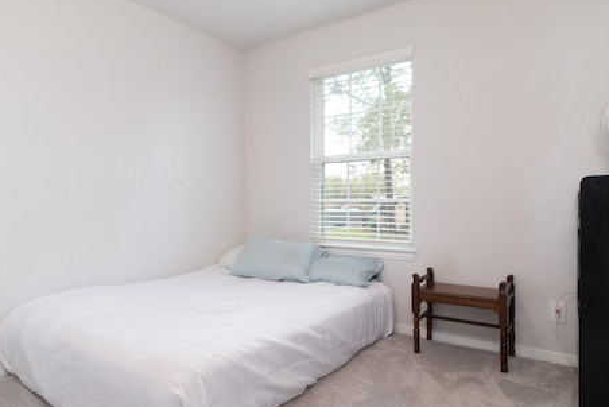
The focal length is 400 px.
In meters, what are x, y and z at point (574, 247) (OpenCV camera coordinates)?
(1.69, 0.28, 2.55)

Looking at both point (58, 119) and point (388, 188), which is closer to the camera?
point (58, 119)

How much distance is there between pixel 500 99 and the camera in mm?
2822

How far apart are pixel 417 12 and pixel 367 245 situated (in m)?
1.86

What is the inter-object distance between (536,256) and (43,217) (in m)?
3.26

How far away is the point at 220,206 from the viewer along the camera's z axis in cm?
389

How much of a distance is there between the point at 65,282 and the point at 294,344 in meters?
1.72

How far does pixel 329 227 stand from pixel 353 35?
1646 mm

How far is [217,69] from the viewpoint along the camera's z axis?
3.88m

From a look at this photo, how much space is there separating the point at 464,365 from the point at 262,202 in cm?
233

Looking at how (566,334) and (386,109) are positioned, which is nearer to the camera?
(566,334)

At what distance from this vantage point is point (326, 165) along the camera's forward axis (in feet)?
12.1

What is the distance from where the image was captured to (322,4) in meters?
3.23

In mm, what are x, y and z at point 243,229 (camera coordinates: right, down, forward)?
(-634, 276, 4158)

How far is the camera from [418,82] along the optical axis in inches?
123

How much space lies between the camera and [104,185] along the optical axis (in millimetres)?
2967

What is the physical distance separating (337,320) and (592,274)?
1.32 metres

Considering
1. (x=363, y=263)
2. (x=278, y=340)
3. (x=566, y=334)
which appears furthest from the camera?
(x=363, y=263)

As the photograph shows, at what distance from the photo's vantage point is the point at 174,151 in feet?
11.4

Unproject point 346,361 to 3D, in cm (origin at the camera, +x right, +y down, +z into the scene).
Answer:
(27, 102, 257)

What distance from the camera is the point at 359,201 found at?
3.49 m

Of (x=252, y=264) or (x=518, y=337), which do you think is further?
(x=252, y=264)

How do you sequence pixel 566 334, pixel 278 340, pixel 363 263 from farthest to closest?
pixel 363 263, pixel 566 334, pixel 278 340
